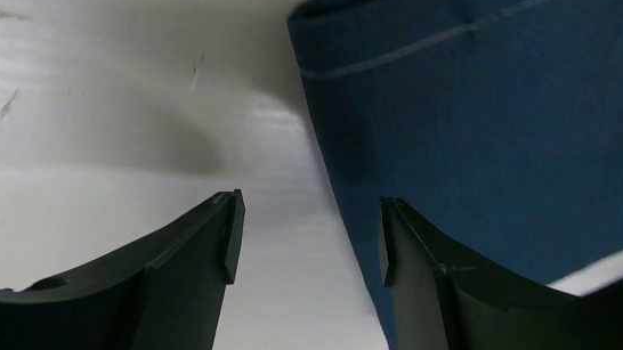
- the cloth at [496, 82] forward distance from tips along the gripper's pointing direction: 0.048 m
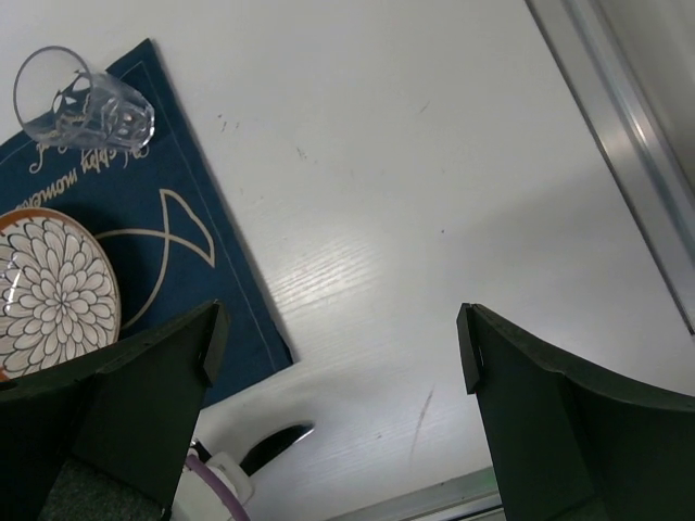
- the navy placemat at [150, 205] forward distance from tips along the gripper's pointing direction: 0.246 m
